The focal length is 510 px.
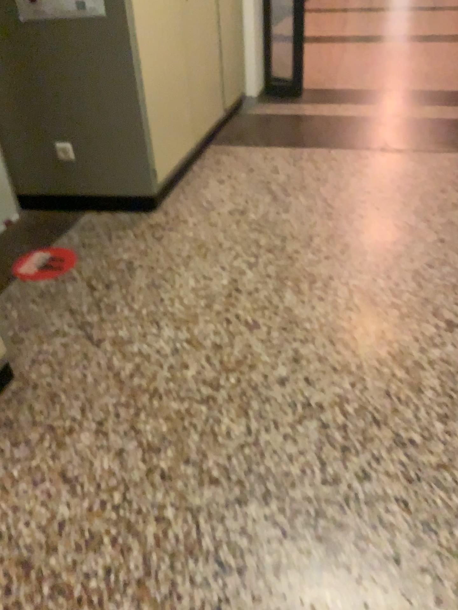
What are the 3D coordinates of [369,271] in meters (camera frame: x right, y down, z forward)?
(0.63, -0.12, 2.28)

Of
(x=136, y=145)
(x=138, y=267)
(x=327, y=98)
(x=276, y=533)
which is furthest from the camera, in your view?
(x=327, y=98)

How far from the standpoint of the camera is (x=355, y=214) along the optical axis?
2.73 meters

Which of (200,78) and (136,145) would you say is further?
(200,78)

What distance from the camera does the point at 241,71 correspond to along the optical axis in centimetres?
410

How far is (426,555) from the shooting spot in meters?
1.25

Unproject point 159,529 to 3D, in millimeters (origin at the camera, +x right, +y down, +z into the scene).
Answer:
(-178, 604, 1347)

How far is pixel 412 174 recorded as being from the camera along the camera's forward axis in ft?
10.3

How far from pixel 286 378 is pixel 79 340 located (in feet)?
2.69

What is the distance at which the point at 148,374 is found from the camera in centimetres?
183

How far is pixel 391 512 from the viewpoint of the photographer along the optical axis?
1.35 metres

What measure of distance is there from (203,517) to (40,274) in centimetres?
149

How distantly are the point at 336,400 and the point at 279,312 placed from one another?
507mm

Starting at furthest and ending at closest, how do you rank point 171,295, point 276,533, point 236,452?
point 171,295 → point 236,452 → point 276,533

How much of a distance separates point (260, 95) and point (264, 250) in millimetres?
2570

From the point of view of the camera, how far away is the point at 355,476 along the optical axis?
4.74 feet

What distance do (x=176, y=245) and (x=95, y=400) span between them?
1051mm

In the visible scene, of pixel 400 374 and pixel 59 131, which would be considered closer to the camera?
pixel 400 374

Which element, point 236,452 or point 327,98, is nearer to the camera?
point 236,452

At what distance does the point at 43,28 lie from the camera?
2.41 m

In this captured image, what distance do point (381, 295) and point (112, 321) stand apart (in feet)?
3.65

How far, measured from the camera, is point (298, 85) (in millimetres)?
4660

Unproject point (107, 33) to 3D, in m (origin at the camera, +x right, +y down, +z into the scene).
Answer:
(-0.55, -1.21, 2.36)
